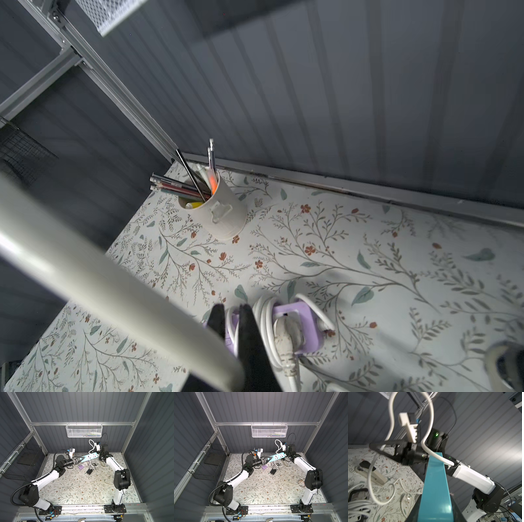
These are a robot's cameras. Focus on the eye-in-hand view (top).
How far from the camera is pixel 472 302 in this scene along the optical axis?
268 millimetres

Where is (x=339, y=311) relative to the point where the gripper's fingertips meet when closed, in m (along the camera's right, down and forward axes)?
(0.111, 0.092, 0.212)

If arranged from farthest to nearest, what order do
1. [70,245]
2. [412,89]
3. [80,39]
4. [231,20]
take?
[80,39], [231,20], [412,89], [70,245]

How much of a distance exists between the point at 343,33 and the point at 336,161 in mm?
198

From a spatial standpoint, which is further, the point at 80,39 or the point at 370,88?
the point at 80,39

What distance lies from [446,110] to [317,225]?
0.681ft

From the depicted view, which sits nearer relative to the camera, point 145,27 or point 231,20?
point 231,20

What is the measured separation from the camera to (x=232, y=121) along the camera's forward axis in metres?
0.47

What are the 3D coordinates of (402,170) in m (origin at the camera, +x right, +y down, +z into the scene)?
(0.202, -0.036, 0.350)

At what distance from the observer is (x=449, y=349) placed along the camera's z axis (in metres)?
0.25

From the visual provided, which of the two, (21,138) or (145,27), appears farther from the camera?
(21,138)

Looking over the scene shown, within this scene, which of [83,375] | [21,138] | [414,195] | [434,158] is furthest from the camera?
[21,138]

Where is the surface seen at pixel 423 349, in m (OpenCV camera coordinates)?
(0.168, 0.152, 0.260)

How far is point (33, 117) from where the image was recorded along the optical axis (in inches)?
18.55

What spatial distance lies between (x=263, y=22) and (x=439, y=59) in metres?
0.18

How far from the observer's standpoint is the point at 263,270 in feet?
1.25

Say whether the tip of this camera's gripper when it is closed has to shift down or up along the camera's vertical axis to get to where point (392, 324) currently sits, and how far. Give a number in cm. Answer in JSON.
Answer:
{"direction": "down", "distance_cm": 9.0}

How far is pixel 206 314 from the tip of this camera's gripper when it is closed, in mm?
327

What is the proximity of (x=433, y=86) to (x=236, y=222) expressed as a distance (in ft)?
1.06

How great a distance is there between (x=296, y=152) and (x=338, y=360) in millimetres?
311

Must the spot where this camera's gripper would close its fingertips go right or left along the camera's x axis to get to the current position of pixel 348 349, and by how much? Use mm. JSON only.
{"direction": "right", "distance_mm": 114}

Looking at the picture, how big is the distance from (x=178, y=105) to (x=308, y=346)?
1.725 ft

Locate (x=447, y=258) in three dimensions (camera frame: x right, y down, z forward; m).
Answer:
(0.219, 0.070, 0.296)

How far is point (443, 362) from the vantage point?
0.822ft

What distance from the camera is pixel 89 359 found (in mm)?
420

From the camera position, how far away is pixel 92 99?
1.841ft

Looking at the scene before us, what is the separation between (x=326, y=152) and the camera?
15.80 inches
